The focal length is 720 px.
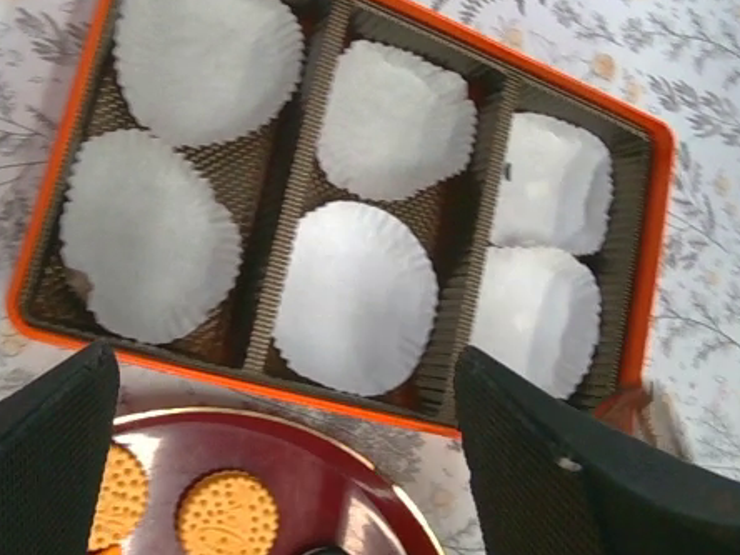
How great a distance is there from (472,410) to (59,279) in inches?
9.27

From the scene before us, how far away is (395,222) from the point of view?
385 millimetres

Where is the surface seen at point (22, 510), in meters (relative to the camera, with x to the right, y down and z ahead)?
(-0.048, 0.032, 0.094)

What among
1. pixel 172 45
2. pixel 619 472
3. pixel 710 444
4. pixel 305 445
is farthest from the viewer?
pixel 710 444

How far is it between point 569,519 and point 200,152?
0.289 m

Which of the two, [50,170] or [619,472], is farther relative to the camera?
[50,170]

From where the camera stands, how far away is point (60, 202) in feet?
0.973

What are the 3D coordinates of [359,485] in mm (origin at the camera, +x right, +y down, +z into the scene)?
(-7, 109, 379)

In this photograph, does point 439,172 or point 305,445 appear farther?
point 439,172

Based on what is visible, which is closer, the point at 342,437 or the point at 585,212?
the point at 342,437

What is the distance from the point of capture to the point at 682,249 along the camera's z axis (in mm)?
509

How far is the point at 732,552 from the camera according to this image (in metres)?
0.059

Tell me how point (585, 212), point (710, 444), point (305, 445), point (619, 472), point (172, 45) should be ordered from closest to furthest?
1. point (619, 472)
2. point (172, 45)
3. point (305, 445)
4. point (585, 212)
5. point (710, 444)

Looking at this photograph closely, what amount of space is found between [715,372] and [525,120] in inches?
9.07

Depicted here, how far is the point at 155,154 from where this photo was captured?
12.82 inches

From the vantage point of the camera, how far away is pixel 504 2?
454 mm

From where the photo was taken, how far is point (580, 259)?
0.449 m

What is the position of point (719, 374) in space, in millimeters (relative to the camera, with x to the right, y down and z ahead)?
(238, 66, 517)

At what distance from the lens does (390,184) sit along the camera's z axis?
0.383 meters

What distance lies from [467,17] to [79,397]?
38.4 cm

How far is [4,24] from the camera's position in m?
0.318

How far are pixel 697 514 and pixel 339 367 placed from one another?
0.304 metres

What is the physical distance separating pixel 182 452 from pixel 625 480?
290 millimetres
